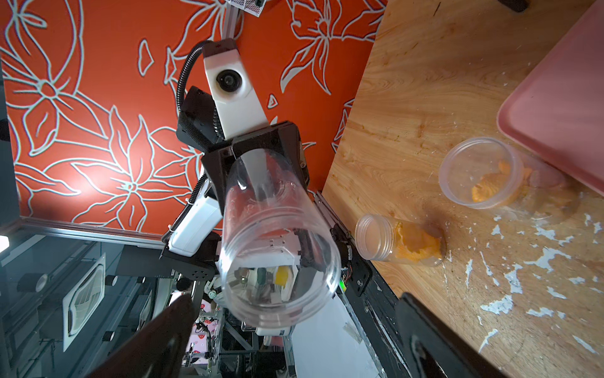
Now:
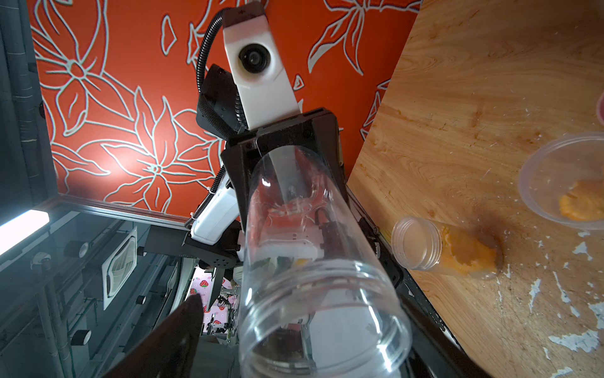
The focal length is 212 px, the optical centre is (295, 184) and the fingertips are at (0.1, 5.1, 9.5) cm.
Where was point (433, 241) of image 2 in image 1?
[385, 233]
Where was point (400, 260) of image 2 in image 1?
[363, 253]
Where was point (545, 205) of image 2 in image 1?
[461, 195]
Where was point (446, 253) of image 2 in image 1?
[399, 244]
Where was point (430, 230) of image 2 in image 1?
[383, 224]
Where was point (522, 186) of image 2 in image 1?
[442, 181]
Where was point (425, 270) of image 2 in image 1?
[382, 260]
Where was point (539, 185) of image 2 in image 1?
[455, 179]
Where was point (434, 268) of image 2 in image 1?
[391, 257]
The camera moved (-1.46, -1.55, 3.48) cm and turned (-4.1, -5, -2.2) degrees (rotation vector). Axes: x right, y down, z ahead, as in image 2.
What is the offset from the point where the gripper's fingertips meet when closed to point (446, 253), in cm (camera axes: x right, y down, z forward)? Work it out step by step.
Same point in image 1: (399, 244)
Lens distortion: small
Corrected for the turn = (399, 244) rotated by (4.1, 5, 2.2) degrees = (419, 235)
Parallax in x = 419 - 446 = -27 px
Pixels from centre = 419 - 295 = 124 px
Depth = (focal length · move right - pixels from centre · move ahead) / parallax = (212 · (-1.46) - 124 · 3.48) / (-27) = (-309.52 - 431.52) / (-27) = -741.04 / (-27) = 27.4 cm
Right of the camera ≈ 19.6 cm
Down from the camera ≈ 8.4 cm
From the fingertips = (right, down, depth) - fingertips = (19.6, 8.4, 27.4) - (0.1, 5.1, 9.5) = (19.5, 3.3, 17.9) cm
Between the fingers? no
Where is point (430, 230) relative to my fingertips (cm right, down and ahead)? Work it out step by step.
Same point in image 1: (383, 224)
Lens distortion: small
Corrected for the turn = (383, 224) rotated by (4.1, 5, 2.2) degrees = (403, 214)
Parallax in x = 403 - 430 = -27 px
Pixels from centre = 403 - 295 = 108 px
Depth = (focal length · move right - pixels from centre · move ahead) / parallax = (212 · (-1.46) - 108 · 3.48) / (-27) = (-309.52 - 375.84) / (-27) = -685.36 / (-27) = 25.4 cm
Right of the camera ≈ 16.2 cm
Down from the camera ≈ 5.2 cm
From the fingertips = (right, down, depth) - fingertips = (16.2, 5.2, 25.4) - (0.1, 5.1, 9.5) = (16.1, 0.1, 15.9) cm
Between the fingers? no
